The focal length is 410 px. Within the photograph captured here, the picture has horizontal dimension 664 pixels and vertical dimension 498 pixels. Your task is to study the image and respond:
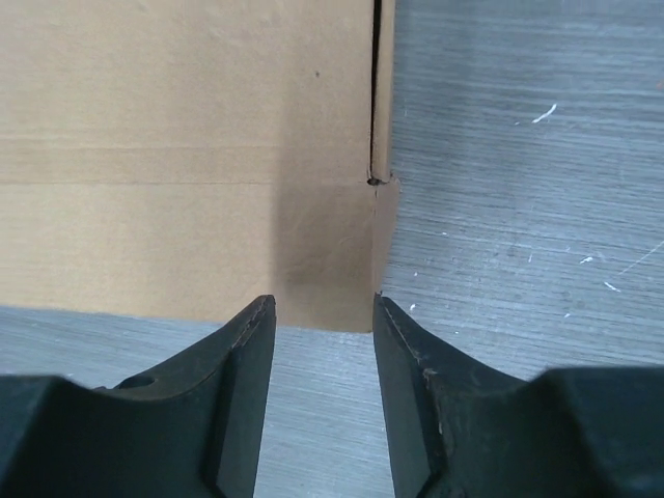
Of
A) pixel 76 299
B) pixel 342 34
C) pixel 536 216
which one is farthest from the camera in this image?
pixel 536 216

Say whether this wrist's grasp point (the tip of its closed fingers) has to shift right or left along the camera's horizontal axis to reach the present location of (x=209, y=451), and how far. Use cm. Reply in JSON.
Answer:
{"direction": "left", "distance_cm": 1.8}

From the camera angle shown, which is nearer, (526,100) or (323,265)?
(323,265)

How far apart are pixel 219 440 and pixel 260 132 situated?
0.11 meters

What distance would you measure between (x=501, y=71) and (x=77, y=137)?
0.19m

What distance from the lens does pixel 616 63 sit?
0.18 meters

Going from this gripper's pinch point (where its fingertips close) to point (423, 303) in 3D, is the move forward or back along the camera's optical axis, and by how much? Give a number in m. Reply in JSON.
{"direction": "forward", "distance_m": 0.063}

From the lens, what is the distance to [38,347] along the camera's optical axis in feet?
0.85

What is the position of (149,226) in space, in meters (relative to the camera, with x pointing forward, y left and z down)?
(0.162, 0.070, -0.011)

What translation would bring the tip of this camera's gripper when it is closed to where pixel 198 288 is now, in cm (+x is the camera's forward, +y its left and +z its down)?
(1.3, 4.9, -0.4)

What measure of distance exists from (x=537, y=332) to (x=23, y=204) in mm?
245

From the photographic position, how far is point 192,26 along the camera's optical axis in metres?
0.15

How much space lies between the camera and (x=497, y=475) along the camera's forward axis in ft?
0.16

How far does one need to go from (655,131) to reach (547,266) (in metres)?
0.07

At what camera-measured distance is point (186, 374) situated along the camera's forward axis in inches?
3.12

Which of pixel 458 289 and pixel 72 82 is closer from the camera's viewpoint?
pixel 72 82

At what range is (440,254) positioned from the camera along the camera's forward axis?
0.21m

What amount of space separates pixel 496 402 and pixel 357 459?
215 millimetres

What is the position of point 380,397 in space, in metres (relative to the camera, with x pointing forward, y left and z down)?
(0.224, -0.030, 0.080)

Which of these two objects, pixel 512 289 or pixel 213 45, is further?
pixel 512 289

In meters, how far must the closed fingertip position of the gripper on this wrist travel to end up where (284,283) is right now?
0.02

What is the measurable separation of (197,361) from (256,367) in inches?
1.06

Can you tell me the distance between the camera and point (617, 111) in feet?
0.60

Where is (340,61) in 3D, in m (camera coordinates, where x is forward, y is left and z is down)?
(0.139, -0.005, -0.066)

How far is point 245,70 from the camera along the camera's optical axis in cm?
14.5

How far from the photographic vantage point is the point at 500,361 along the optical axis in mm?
210

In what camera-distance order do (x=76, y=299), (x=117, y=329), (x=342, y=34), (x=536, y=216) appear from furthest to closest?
(x=117, y=329) → (x=536, y=216) → (x=76, y=299) → (x=342, y=34)
